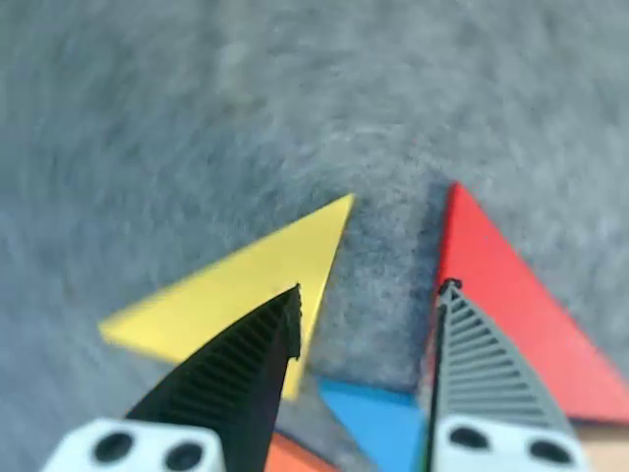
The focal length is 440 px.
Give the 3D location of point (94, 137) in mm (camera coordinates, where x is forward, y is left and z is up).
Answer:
(145, 71, 32)

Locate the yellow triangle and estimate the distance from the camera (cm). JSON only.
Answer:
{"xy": [237, 285], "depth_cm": 13.9}

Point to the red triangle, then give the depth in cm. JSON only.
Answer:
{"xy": [501, 296], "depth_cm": 12.9}

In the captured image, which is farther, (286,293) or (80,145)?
(80,145)

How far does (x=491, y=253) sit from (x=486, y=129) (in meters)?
0.04

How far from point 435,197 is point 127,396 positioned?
0.413 ft

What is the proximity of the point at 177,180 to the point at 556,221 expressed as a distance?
4.66 inches

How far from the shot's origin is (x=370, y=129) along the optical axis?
0.14 m

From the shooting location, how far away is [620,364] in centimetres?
13.7

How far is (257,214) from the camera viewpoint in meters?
0.14

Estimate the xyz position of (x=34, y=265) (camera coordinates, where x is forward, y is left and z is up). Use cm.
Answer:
(15.4, 9.6, -1.0)

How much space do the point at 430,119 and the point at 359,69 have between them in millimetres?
26

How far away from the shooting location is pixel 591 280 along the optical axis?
135mm

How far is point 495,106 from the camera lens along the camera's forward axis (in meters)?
0.13

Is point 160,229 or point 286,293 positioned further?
point 160,229

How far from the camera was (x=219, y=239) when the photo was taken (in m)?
0.14

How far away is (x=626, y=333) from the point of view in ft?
0.45

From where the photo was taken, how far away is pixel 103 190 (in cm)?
14.7
